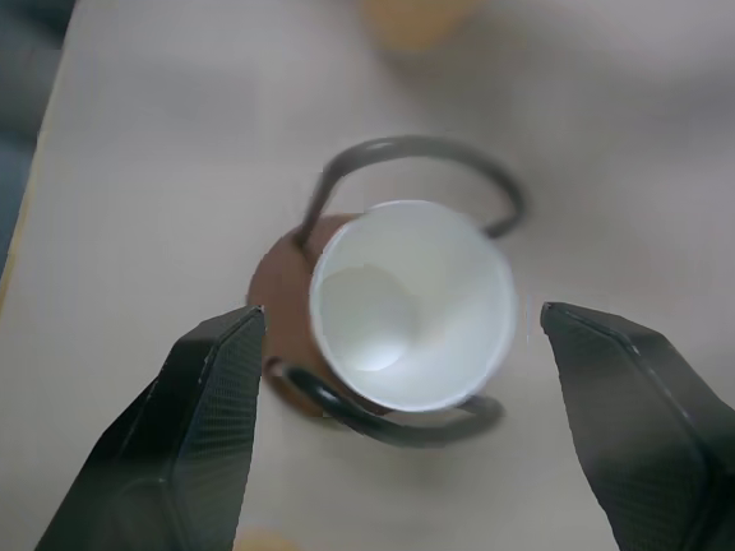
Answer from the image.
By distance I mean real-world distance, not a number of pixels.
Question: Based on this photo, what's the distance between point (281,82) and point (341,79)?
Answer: 3.4 cm

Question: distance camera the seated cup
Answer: 25.4 cm

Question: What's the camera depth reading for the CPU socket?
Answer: not visible

